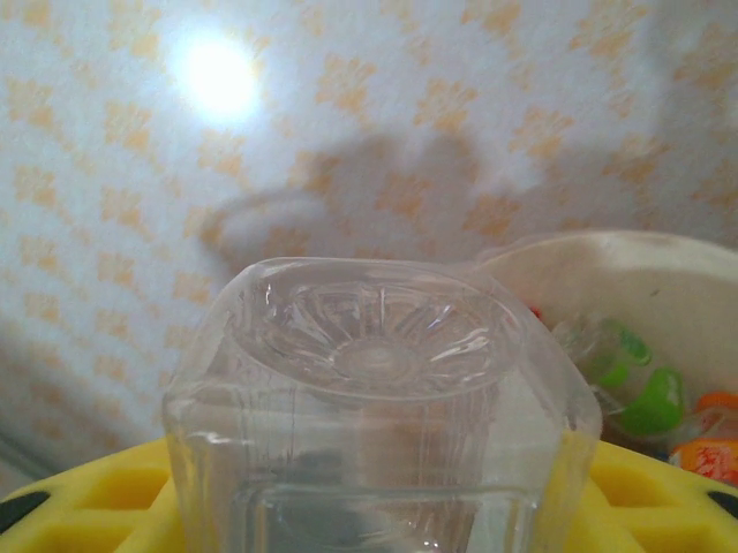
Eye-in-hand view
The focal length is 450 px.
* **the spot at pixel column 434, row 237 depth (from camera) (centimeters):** 48.7
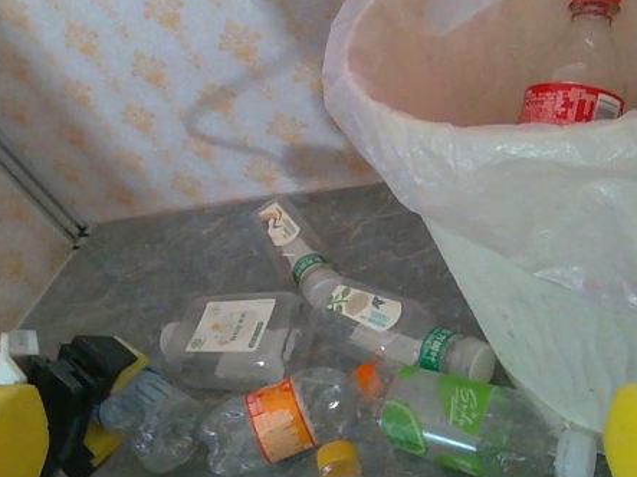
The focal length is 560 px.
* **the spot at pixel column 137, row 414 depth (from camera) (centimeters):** 49.8
